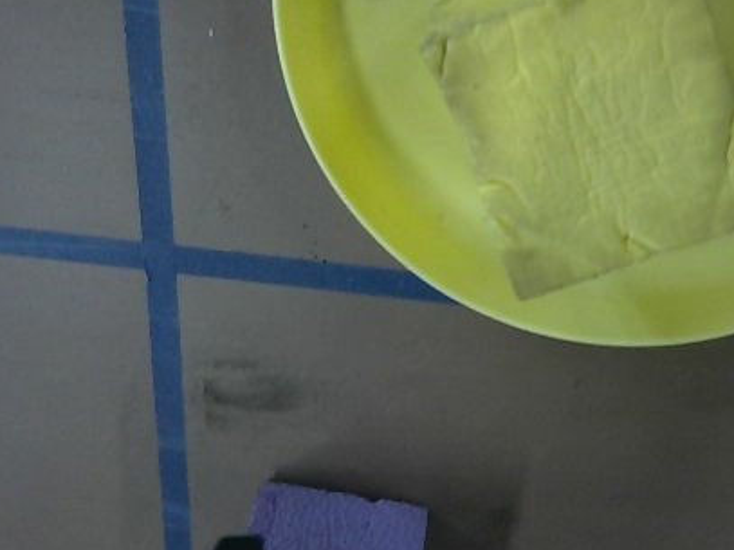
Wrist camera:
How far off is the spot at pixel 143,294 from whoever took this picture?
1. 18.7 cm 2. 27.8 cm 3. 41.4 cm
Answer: 2. 27.8 cm
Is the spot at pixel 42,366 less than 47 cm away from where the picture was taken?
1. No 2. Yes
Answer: 2. Yes
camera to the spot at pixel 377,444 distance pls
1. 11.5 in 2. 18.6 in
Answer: 1. 11.5 in
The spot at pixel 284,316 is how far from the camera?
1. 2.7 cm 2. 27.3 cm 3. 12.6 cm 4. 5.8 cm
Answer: 2. 27.3 cm
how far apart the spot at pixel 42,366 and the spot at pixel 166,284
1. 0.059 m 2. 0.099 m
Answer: 1. 0.059 m
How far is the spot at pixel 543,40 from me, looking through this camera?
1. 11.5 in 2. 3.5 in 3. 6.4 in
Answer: 3. 6.4 in
